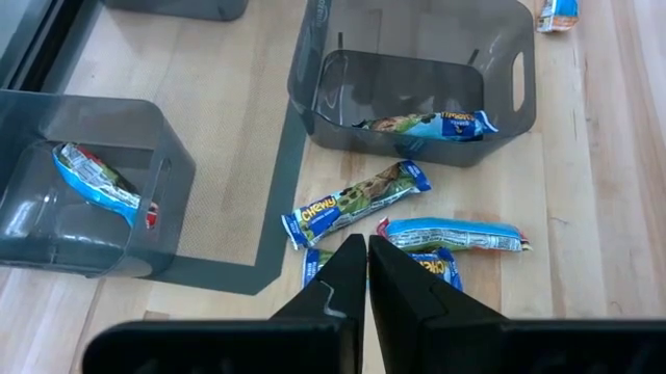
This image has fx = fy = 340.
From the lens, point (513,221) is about 31.1 cm away.
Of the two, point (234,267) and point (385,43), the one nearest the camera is point (234,267).
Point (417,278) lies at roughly 7.4 cm from the camera.
